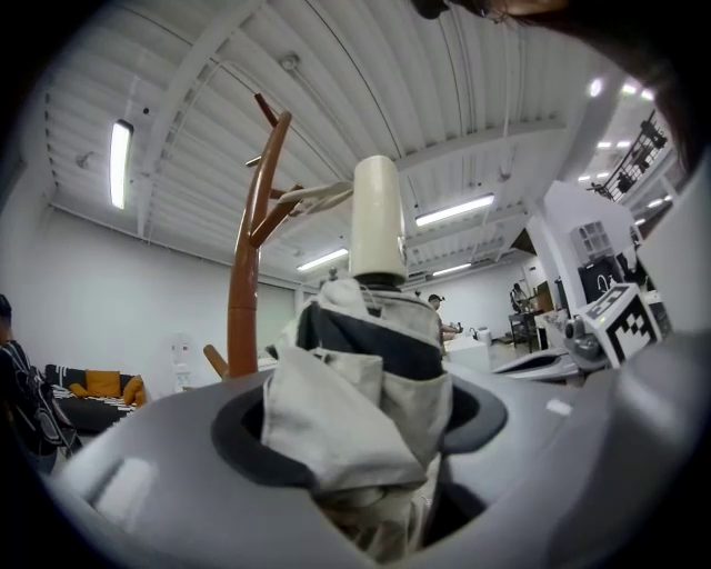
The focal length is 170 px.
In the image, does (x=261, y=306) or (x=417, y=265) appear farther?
(x=417, y=265)

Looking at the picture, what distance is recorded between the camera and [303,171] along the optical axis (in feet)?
5.065

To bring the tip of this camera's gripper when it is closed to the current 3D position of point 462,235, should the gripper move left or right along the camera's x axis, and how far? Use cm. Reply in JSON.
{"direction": "right", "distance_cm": 226.8}

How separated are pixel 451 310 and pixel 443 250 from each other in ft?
6.616

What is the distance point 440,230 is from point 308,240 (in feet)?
8.193

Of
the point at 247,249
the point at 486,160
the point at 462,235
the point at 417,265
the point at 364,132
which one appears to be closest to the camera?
the point at 247,249

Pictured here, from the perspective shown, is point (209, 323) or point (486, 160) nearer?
point (486, 160)

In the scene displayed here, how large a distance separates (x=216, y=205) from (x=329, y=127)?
1.667m

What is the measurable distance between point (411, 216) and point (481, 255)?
2842mm

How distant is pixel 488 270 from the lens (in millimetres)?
4450

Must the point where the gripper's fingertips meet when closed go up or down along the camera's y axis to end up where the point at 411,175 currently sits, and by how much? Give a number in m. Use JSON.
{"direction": "up", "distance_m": 1.330}

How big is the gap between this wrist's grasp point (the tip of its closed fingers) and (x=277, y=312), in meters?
4.045

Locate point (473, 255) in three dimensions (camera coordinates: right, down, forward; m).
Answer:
(3.020, -0.689, 3.849)

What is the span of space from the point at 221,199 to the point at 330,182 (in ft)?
4.475

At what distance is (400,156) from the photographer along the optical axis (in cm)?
149.7

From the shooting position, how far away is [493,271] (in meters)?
4.364

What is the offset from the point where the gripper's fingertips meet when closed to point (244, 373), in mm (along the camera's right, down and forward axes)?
(-121, 39, 24)

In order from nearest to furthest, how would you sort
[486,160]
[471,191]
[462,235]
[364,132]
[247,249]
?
[247,249], [364,132], [486,160], [471,191], [462,235]

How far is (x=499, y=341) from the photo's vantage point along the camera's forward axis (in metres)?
4.055

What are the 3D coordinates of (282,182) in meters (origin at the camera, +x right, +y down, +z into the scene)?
(-0.850, -1.106, 1.618)

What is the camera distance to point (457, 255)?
13.418 ft

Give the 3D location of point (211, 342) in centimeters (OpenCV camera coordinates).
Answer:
(-239.8, 100.7, 211.1)

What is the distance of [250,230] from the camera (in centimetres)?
17.8

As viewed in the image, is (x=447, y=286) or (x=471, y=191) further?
(x=447, y=286)

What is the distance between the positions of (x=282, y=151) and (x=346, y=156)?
2.039 ft

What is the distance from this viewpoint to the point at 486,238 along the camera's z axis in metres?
3.477

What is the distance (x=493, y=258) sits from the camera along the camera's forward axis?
424.4 centimetres
